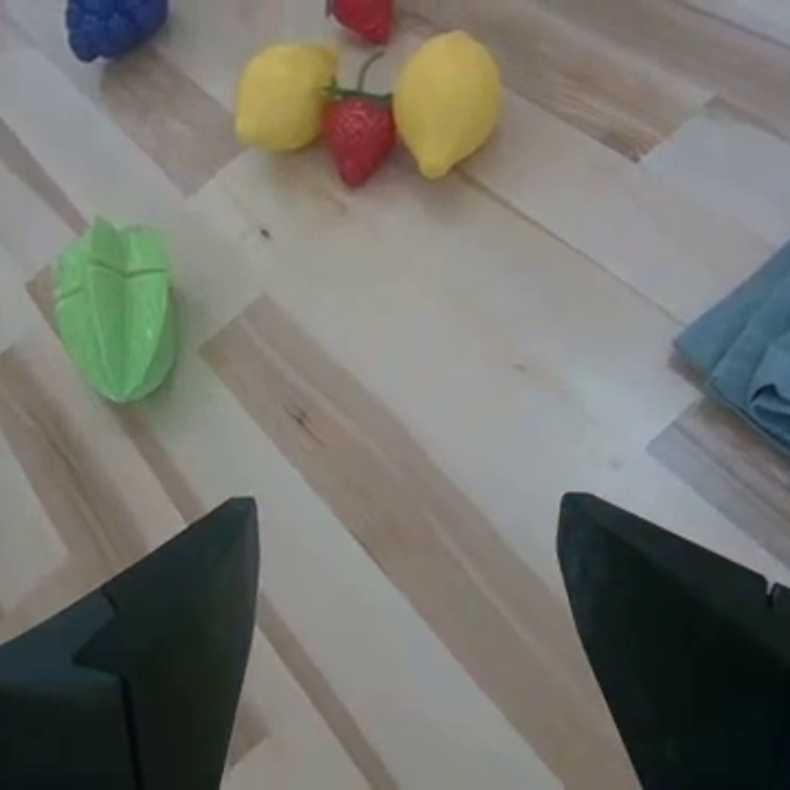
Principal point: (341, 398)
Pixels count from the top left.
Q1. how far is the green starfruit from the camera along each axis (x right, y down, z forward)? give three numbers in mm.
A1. (-89, -36, 278)

